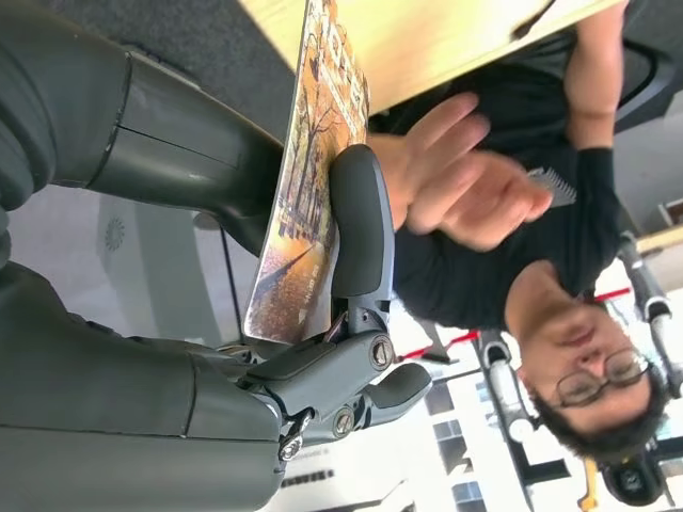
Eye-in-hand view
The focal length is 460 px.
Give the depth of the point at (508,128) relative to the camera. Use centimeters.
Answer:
82.6 centimeters
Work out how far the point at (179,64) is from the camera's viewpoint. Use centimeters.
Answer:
146.1 centimeters
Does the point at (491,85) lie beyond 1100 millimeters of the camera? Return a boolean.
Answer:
False
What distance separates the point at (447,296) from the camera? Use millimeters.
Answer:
834 millimeters
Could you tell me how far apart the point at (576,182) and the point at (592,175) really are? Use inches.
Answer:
1.5 inches
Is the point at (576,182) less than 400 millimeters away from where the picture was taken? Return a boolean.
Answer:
False
